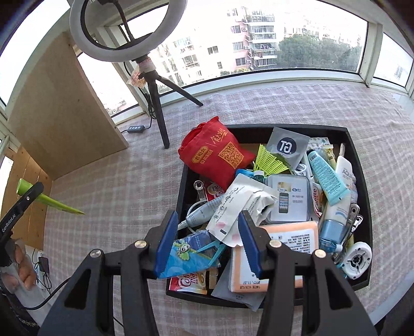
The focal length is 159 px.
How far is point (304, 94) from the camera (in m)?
0.35
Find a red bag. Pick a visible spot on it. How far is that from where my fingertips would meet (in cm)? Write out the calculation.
Where the fingertips would meet: at (208, 216), depth: about 12.9 cm
Red bag: at (216, 154), depth: about 23.9 cm
Forward = object depth - fingertip depth = 23.9 - 12.9 = 11.0 cm
Right of the fingertips: about 1.4 cm
Down from the fingertips: about -6.4 cm
Straight-line distance = sqrt(forward^2 + right^2 + down^2) = sqrt(11.0^2 + 1.4^2 + (-6.4)^2) = 12.8 cm
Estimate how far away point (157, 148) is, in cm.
37.7
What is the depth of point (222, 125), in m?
0.27
